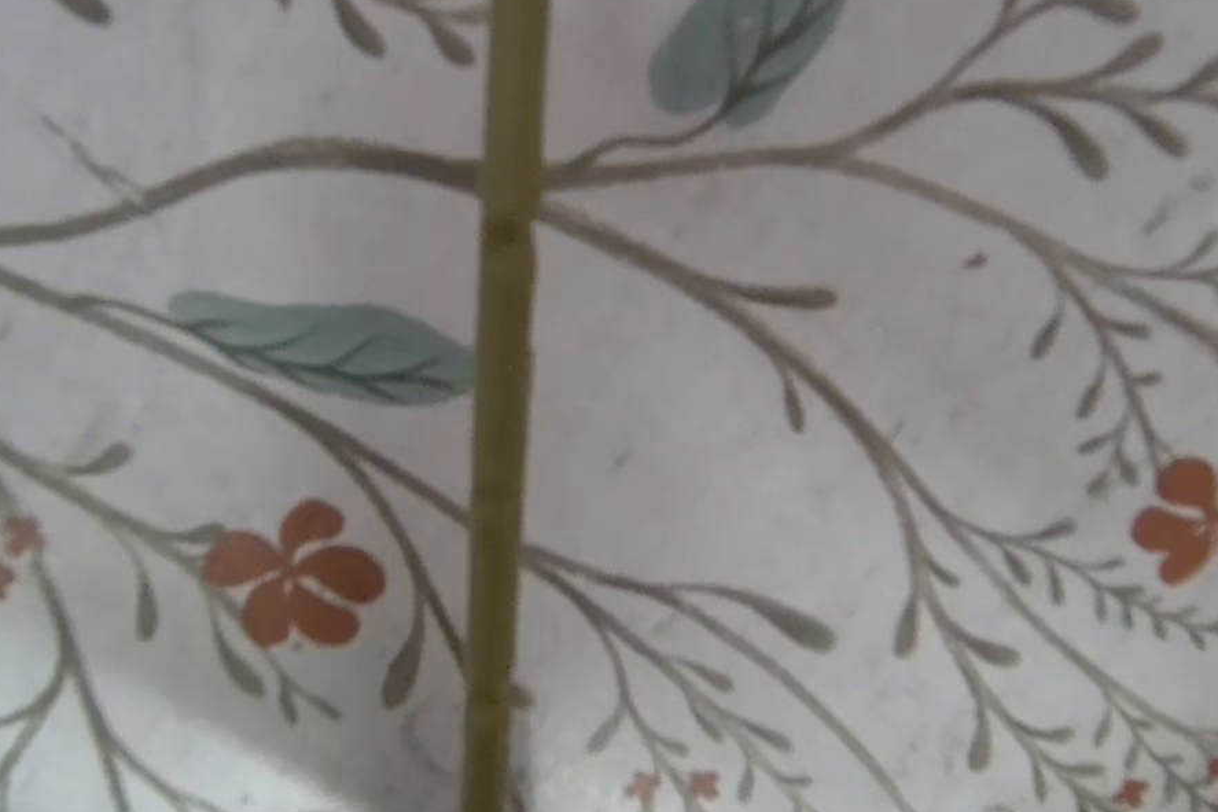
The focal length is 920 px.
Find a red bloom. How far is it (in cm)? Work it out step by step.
Position in the image: (1198, 521)
Opposite edges: (1189, 457), (1207, 560)
Size in pixels = sqrt((1207 - 1189)^2 + (560 - 457)^2) = 105 px
True size: about 1.1 cm
Depth = focal length * true size / size in pixels = 920 * 1.1 / 105 = 9.6 cm
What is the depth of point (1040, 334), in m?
0.087
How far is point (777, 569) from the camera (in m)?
0.093
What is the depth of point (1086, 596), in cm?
9.6
